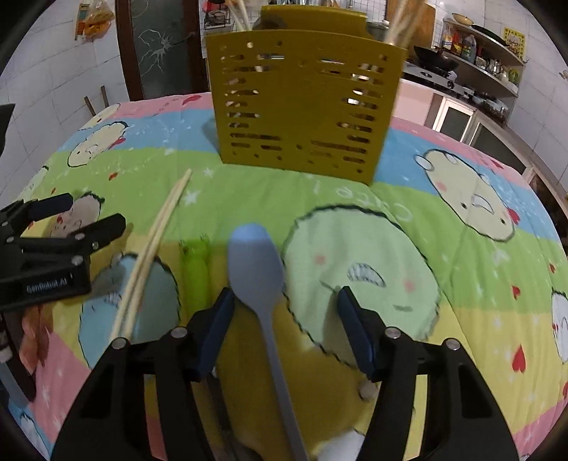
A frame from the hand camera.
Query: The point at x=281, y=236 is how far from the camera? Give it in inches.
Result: 6 in
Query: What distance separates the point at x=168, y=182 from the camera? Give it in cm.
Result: 19 cm
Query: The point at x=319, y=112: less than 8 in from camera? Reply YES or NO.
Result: YES
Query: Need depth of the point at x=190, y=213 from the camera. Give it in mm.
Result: 164 mm
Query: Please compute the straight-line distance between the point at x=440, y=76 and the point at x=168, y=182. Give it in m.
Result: 1.45 m
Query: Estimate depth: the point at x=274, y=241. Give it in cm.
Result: 15 cm
